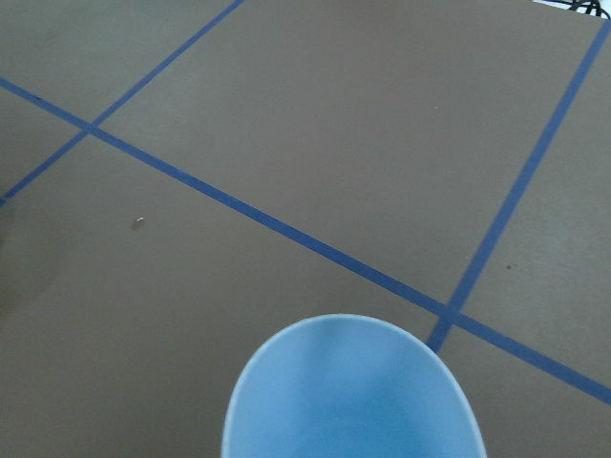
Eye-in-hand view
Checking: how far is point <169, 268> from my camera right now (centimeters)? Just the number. 35.3
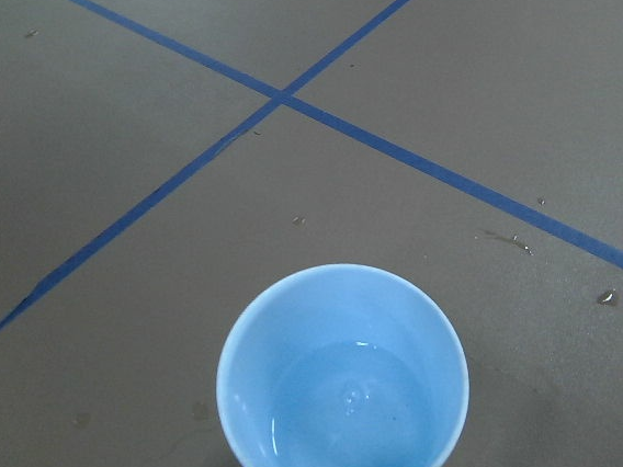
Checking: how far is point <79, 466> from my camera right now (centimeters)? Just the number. 23.0
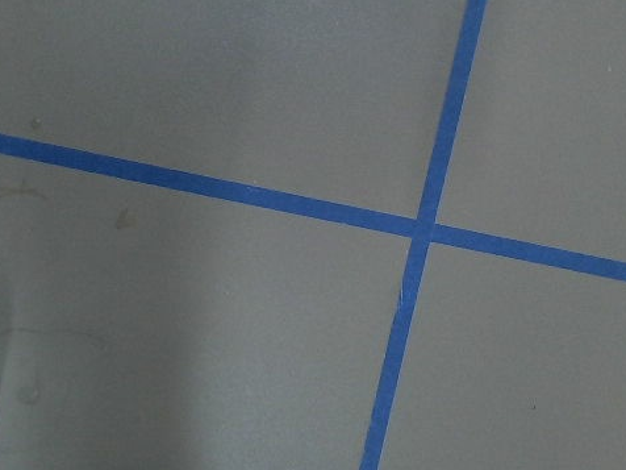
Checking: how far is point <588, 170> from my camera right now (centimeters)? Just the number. 33.3
